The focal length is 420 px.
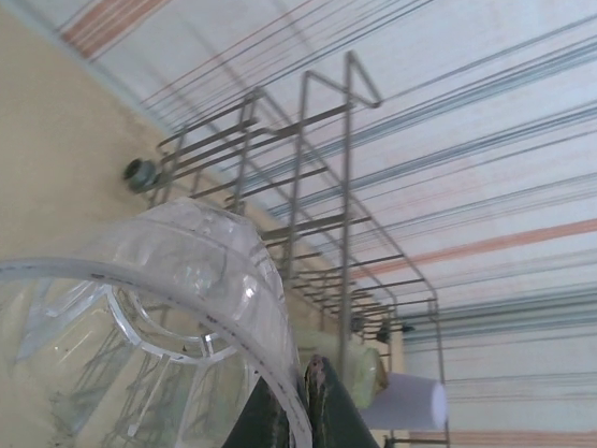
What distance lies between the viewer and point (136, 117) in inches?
17.52

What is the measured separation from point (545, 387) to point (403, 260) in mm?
411

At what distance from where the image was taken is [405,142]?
526 mm

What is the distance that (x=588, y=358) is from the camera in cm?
83.4

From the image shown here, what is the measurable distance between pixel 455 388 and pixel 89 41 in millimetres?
945

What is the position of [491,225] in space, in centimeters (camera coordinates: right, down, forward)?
(30.9, 0.2, 67.4)

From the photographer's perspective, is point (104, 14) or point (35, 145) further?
point (104, 14)

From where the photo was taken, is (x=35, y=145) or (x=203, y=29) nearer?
(x=35, y=145)

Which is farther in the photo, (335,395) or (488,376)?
(488,376)

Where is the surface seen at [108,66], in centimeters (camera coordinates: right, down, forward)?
(-20.0, -16.6, 43.8)

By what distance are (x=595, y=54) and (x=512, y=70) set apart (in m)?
0.073

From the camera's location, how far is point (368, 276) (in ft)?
2.781

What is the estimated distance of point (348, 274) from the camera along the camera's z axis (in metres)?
0.221

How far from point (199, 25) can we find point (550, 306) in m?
0.885

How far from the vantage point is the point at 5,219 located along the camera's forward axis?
307 millimetres

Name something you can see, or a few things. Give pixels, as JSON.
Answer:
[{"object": "held clear cup", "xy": [135, 344]}]

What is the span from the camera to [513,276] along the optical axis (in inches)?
32.52

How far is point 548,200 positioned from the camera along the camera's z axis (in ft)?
2.011
